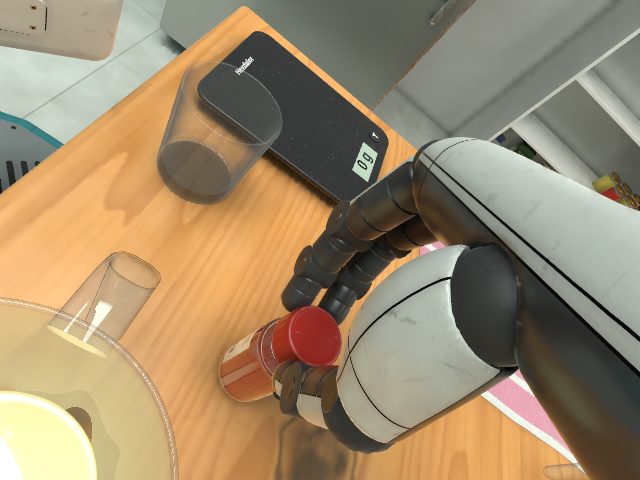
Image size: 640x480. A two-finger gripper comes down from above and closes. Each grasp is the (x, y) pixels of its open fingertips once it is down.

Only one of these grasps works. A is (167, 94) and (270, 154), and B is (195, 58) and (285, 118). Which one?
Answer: A

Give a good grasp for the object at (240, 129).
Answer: [[167, 95], [269, 157]]

